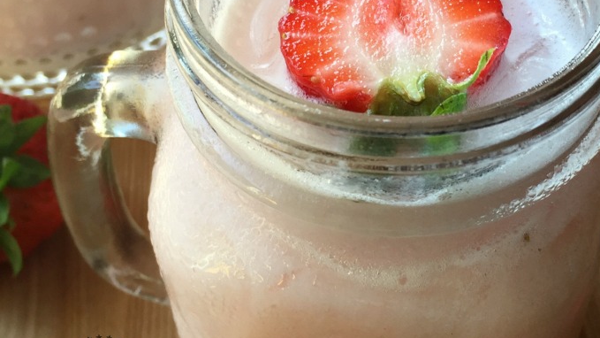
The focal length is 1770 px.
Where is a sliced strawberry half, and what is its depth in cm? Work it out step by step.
Position in the image: (391, 23)
Edge pixels: (289, 9), (508, 39)
Size in pixels = √((508 − 289)² + (39 − 9)²) = 221 px
True size ≈ 3.6 cm
Depth = focal length × true size / size in pixels = 1770 × 3.6 / 221 = 28.8 cm
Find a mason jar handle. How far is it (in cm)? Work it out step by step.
Position in the image: (91, 162)
Edge pixels: (102, 60), (115, 285)
Size in pixels = √((115 − 102)² + (285 − 60)²) = 225 px
True size ≈ 4.0 cm
Depth = focal length × true size / size in pixels = 1770 × 4.0 / 225 = 31.5 cm
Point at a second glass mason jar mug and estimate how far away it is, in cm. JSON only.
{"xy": [366, 212], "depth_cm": 27.0}
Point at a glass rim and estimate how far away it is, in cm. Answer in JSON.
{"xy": [346, 122], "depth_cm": 25.8}
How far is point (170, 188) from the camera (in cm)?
29.8
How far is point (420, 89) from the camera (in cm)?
27.2
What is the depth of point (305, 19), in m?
0.285
